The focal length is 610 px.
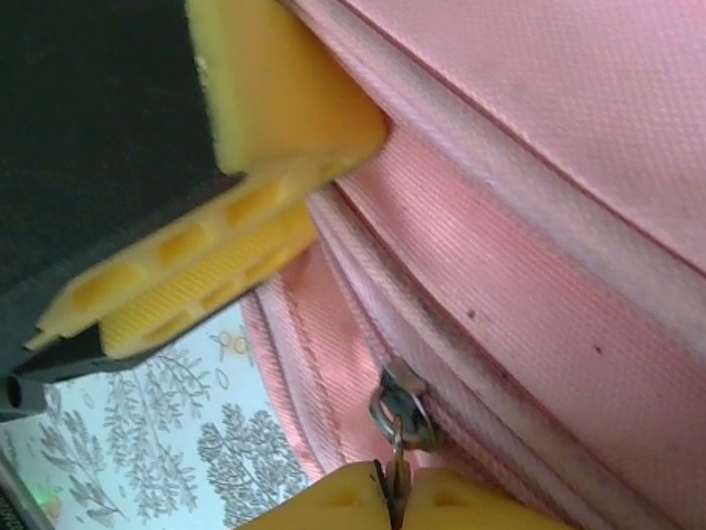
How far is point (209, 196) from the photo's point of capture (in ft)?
0.251

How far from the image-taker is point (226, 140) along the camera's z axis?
0.076 metres

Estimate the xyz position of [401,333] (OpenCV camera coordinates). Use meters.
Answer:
(0.008, 0.011, 0.097)

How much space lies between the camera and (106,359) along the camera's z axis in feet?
0.379

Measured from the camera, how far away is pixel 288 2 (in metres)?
0.094

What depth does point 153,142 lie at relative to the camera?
0.241 feet

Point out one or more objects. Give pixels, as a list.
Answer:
- backpack [632,129]

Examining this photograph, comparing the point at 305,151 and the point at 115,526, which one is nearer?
the point at 305,151

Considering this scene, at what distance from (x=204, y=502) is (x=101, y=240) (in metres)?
0.217

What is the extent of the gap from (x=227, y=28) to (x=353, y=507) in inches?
2.52

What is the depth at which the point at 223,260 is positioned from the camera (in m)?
0.110

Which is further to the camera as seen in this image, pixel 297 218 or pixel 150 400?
pixel 150 400

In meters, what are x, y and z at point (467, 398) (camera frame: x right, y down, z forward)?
(0.017, 0.020, 0.090)

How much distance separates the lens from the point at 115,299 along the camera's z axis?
0.277 ft

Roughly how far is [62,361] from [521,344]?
0.258 feet

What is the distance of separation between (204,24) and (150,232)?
0.093 feet

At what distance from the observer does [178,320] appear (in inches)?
4.78

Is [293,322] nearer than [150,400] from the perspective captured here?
Yes
